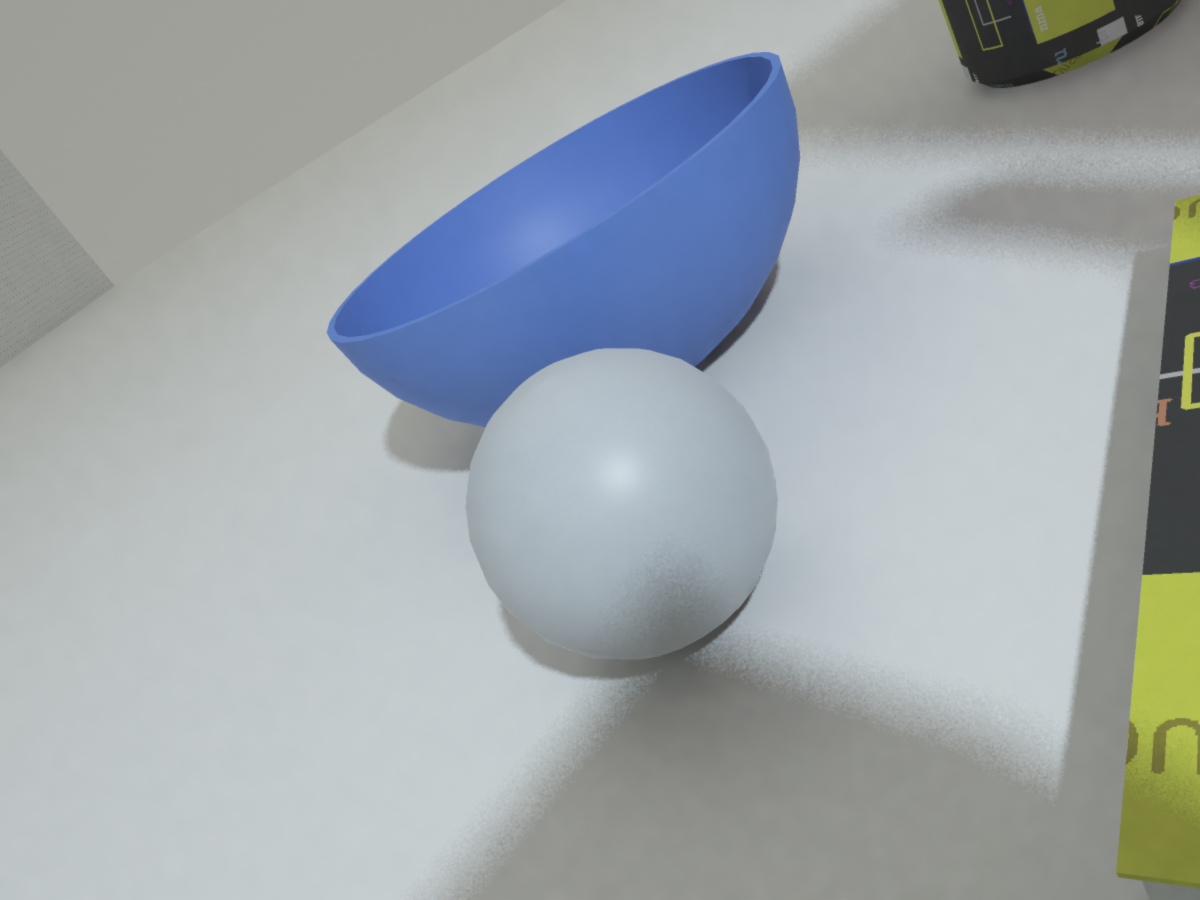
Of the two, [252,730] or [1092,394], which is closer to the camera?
[1092,394]

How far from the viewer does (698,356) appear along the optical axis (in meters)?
0.308

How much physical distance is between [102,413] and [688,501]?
1.038m

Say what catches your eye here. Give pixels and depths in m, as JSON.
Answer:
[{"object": "bowl", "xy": [609, 273], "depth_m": 0.258}]

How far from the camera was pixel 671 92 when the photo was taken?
0.381 metres

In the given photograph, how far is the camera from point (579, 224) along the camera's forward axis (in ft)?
1.366

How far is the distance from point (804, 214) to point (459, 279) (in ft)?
0.485

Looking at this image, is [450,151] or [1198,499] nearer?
[1198,499]

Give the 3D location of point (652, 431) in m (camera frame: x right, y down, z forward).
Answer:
(0.010, -0.003, 0.176)

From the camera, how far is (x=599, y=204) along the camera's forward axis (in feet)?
1.358

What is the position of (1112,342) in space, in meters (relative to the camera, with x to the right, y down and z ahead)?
(0.118, -0.025, 0.218)

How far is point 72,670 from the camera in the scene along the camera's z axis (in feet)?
1.341

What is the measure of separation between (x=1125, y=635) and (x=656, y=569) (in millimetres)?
78

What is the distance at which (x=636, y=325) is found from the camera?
0.891ft

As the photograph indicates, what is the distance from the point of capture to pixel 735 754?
0.177 meters

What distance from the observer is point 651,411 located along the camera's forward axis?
178mm

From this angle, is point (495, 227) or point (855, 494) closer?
point (855, 494)

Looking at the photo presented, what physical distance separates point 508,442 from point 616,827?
76 millimetres
